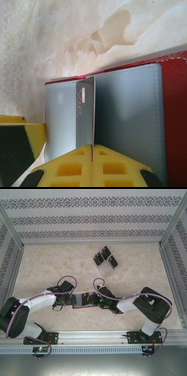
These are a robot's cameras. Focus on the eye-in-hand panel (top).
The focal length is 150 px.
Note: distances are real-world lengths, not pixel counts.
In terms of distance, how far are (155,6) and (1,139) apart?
14.8cm

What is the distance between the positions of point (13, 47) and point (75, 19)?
24.5 centimetres

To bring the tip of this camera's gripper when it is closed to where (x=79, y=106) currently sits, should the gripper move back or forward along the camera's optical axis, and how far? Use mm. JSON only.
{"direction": "forward", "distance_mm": 26}

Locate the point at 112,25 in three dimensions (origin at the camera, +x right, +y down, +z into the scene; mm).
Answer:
(14, -50, 111)

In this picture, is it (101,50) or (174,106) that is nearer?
(174,106)

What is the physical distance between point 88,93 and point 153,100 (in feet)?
0.138

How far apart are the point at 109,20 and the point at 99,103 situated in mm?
62

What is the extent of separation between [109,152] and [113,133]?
1.9 centimetres

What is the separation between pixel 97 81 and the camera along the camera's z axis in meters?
0.108

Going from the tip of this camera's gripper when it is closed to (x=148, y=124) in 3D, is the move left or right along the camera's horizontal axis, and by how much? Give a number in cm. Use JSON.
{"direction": "right", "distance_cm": 2.9}

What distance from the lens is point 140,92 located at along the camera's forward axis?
83 millimetres

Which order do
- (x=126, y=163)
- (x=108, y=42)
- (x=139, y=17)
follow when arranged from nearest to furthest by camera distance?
(x=126, y=163) → (x=139, y=17) → (x=108, y=42)

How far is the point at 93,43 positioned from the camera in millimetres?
128

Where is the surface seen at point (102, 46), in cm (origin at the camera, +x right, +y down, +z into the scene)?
(0.7, -3.6, 12.0)

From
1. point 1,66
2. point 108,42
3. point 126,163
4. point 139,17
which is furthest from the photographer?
point 1,66

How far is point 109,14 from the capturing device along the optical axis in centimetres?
11.4

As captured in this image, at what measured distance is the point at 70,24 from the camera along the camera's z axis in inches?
6.08

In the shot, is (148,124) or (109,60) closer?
(148,124)

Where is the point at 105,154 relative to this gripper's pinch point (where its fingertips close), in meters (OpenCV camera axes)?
(0.007, -0.005, -0.014)

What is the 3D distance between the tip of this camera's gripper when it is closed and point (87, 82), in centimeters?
4.6

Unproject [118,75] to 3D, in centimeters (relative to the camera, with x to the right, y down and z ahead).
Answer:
(1.5, -1.1, 9.3)

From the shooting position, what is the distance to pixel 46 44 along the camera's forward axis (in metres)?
0.200

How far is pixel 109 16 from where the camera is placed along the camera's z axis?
0.114 metres

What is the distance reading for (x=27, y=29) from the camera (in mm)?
257

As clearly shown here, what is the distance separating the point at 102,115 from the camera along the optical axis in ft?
0.346

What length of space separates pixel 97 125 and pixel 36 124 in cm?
7.8

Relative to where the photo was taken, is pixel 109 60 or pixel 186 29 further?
pixel 109 60
